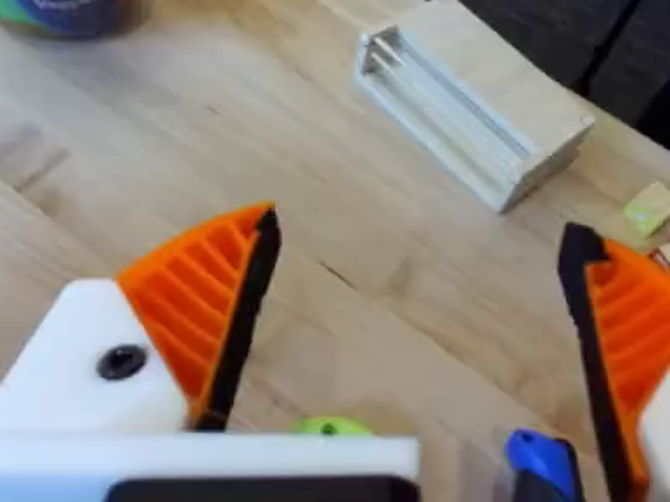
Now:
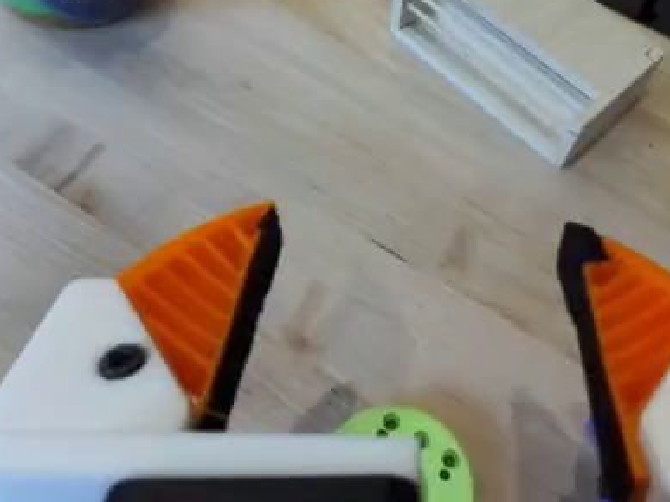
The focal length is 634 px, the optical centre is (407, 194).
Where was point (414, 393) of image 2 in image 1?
[352, 407]
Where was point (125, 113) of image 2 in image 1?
[93, 124]
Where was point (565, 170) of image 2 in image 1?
[502, 216]
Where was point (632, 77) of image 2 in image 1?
[567, 137]
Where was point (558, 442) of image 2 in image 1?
[480, 462]
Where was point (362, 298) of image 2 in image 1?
[309, 317]
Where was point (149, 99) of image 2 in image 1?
[118, 113]
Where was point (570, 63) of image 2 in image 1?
[514, 120]
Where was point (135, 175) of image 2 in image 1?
[99, 183]
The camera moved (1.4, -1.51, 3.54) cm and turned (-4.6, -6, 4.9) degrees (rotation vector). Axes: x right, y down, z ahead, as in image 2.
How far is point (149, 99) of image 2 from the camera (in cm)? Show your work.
Same point in image 1: (118, 113)
Lens distortion: small
With the camera's turn undone = (118, 113) rotated by (4.6, 6, -4.9) degrees = (184, 87)
Shift in x = 184 − 149 = 35 px
Pixels from centre = 184 − 407 = -223 px
Depth = (focal length × move right − pixels from centre × move ahead) / shift = (634 × 1.4 − (-223) × 3.54) / 35 = (887.6 − (-789.42)) / 35 = 1677.02 / 35 = 47.9 cm
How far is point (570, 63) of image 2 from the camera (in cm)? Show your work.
Same point in image 1: (514, 120)
Lens distortion: small
With the camera's turn undone = (514, 120) rotated by (4.6, 6, -4.9) degrees = (576, 53)
Shift in y = 53 − 63 = -10 px
Pixels from centre = 53 − 194 = -141 px
Depth = (focal length × move down − pixels from centre × move ahead) / shift = (634 × (-1.51) − (-141) × 3.54) / (-10) = (-957.34 − (-499.14)) / (-10) = -458.2 / (-10) = 45.8 cm
